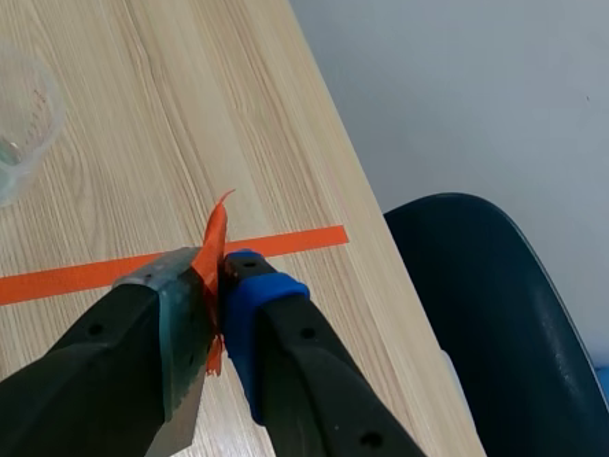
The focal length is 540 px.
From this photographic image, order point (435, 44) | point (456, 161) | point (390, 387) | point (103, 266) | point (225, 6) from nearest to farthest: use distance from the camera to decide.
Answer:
1. point (103, 266)
2. point (390, 387)
3. point (225, 6)
4. point (435, 44)
5. point (456, 161)

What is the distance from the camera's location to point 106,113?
46.3 centimetres

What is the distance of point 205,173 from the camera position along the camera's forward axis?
0.493 m

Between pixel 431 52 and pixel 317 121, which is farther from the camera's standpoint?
pixel 431 52

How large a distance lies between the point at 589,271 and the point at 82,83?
1329 millimetres

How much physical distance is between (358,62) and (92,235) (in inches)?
29.90

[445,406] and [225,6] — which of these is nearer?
[445,406]

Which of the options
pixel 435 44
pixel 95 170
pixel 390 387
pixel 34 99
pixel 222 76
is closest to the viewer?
pixel 34 99

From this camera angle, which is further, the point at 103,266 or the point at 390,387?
the point at 390,387

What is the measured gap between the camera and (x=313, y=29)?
1004 millimetres

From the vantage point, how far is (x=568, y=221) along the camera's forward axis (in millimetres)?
1269

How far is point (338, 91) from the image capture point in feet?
3.628

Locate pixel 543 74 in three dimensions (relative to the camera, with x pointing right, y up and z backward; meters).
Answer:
(0.423, 0.272, -0.991)

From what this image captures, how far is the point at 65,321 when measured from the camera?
0.368 m

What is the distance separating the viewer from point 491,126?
3.609 ft

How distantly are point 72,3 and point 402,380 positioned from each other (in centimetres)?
47.3

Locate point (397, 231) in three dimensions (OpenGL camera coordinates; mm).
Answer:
(105, -4, -625)

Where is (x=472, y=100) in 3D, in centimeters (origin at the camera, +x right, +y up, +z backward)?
(31.9, 24.3, -106.1)

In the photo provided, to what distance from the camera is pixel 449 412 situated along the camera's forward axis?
0.536 meters

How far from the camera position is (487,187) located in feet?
4.044

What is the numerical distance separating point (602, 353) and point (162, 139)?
170.0cm

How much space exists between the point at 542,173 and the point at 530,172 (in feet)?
0.080

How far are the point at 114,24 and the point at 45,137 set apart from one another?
0.714 ft
